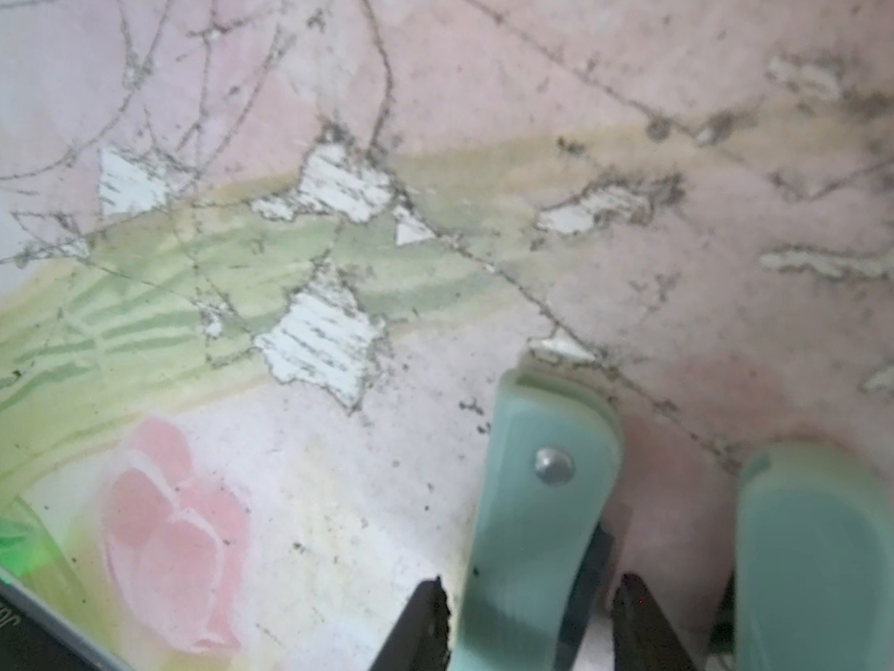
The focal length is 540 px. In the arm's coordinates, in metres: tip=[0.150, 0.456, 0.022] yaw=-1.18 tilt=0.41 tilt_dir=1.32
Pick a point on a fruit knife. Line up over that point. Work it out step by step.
Fruit knife: at (535, 496)
Where the gripper would land: (526, 610)
Gap right in the image ≈ 0.002 m
Gap up in the image ≈ 0.023 m
Image right, in the arm's axes = (cos(yaw), sin(yaw)) = (cos(-1.18), sin(-1.18)) = (0.381, -0.925)
Image up, in the arm's axes = (-sin(yaw), cos(yaw)) = (0.925, 0.381)
Move = gap right × image right + gap up × image up = 0.002 × (0.381, -0.925) + 0.023 × (0.925, 0.381) = (0.022, 0.007) m
Target = tip + move = (0.150, 0.456) + (0.022, 0.007) = (0.172, 0.463) m
Distance to move = √(0.022² + 0.007²) = 0.023 m
Lined up already (within 0.02 m)? 0.023 ≥ 0.02, so no
